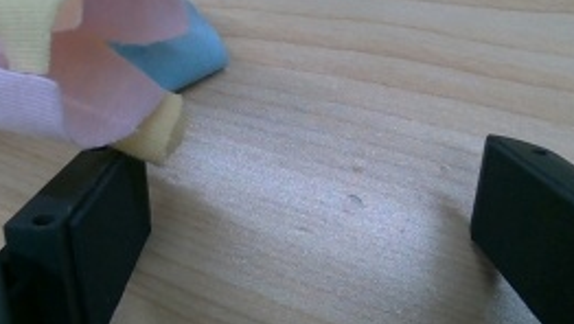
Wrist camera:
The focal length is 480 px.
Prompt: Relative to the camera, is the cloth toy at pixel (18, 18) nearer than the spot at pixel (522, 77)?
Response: Yes

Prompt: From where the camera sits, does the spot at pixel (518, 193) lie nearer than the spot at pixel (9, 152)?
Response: Yes

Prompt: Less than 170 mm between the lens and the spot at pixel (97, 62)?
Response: Yes

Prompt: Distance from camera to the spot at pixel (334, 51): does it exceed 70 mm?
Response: Yes

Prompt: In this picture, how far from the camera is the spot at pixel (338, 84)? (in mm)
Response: 121

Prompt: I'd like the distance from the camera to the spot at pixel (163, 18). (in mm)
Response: 78

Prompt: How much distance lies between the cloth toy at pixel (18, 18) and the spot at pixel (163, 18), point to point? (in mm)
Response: 25

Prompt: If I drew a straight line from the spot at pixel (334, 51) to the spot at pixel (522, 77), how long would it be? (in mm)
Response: 49

